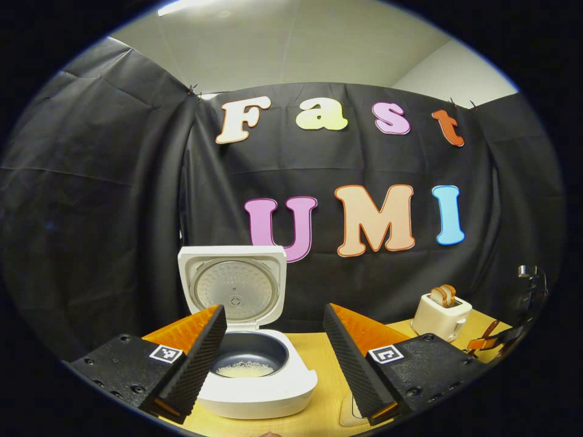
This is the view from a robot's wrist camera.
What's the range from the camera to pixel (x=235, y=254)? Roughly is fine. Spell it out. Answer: Thirty-seven centimetres.
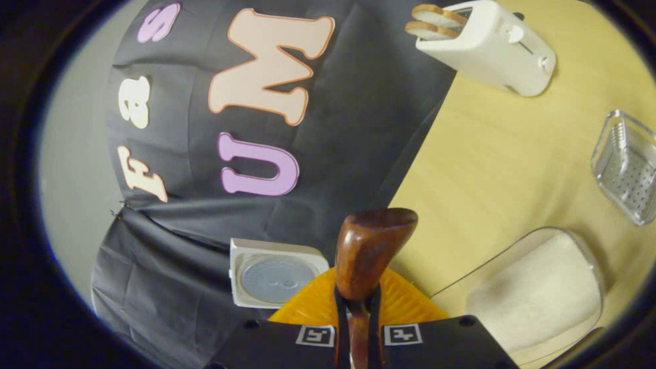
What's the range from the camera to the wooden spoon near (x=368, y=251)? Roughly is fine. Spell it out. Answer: Eight centimetres.
